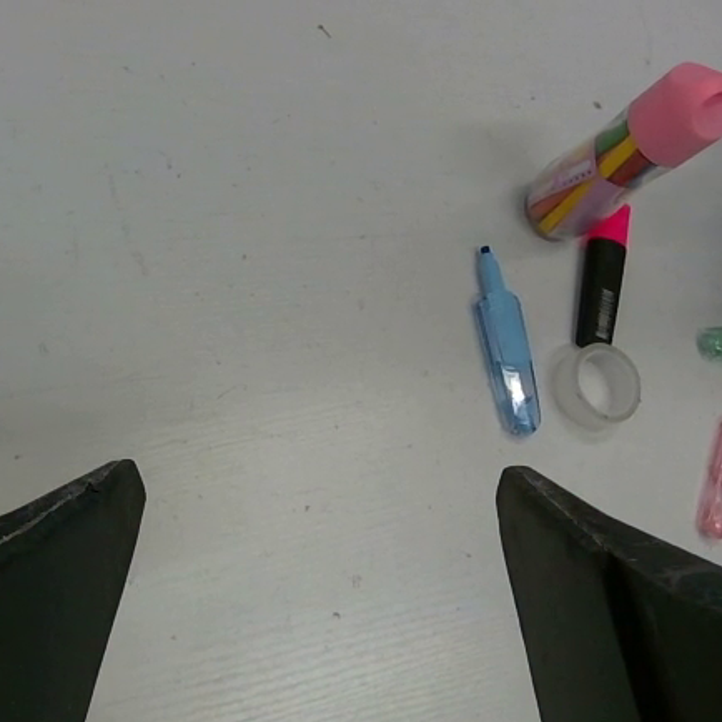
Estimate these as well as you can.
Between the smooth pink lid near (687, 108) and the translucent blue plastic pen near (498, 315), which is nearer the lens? smooth pink lid
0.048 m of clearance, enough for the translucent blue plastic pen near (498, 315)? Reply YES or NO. YES
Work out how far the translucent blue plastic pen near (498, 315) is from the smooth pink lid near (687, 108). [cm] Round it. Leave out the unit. 14
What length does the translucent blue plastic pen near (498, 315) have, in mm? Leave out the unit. 117
